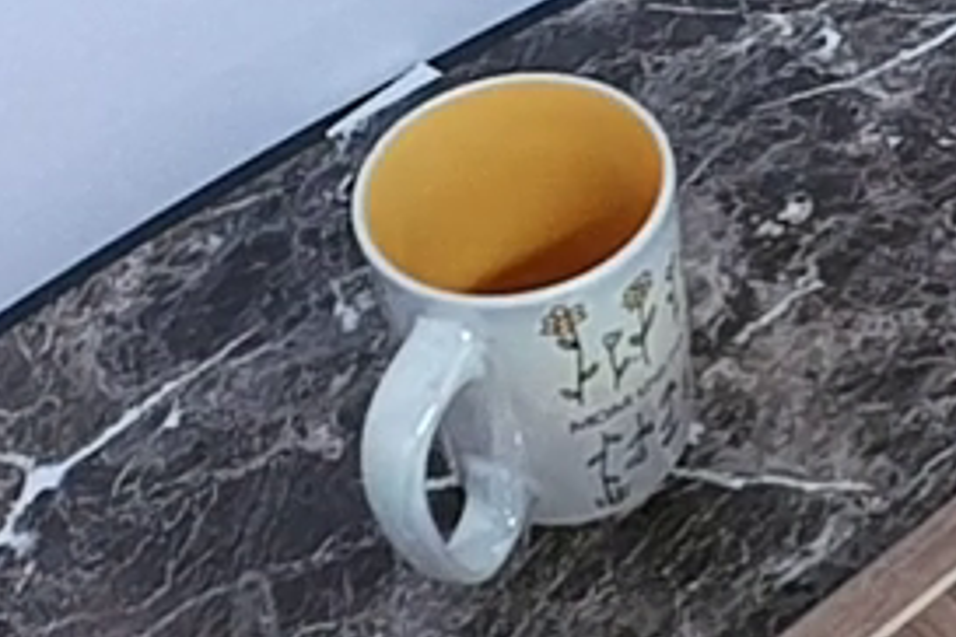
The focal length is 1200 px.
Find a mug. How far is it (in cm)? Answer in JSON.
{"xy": [513, 201], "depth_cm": 36.3}
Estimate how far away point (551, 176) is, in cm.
35.8
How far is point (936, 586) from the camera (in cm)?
33.6
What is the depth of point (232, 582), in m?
0.385
